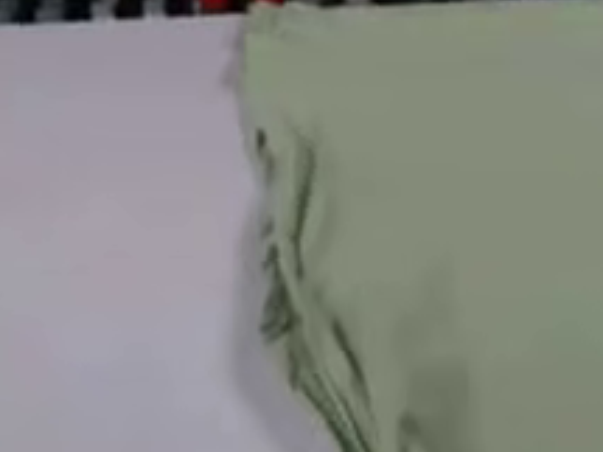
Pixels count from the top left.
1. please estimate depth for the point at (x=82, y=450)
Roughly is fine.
28 cm
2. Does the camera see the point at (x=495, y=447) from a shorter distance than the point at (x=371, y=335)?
yes
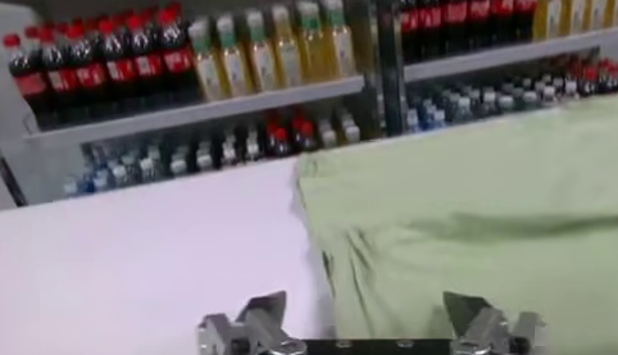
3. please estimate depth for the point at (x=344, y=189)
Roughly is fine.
40 cm
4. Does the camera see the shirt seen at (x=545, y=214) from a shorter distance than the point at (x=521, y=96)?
yes
